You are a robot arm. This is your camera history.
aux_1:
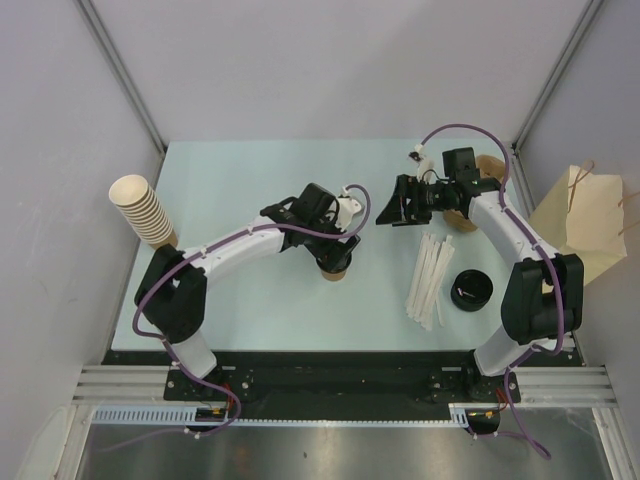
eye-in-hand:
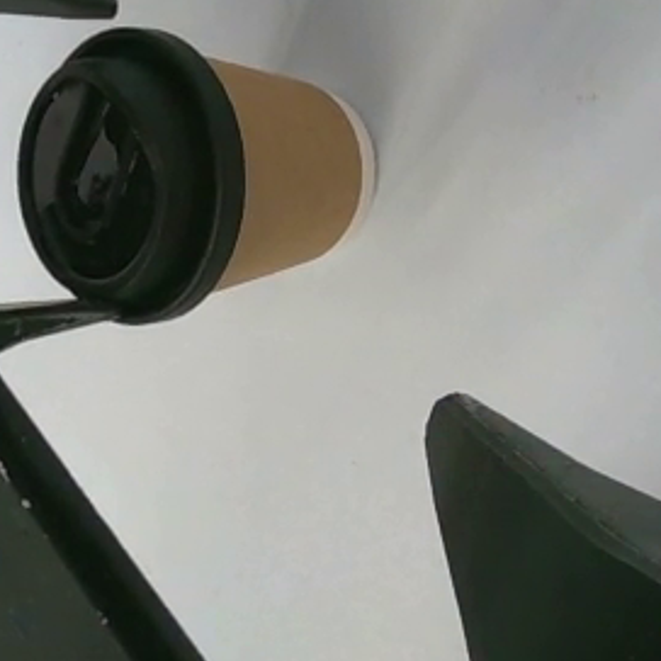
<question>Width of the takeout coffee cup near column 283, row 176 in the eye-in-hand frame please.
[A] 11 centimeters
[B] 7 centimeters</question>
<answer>A</answer>
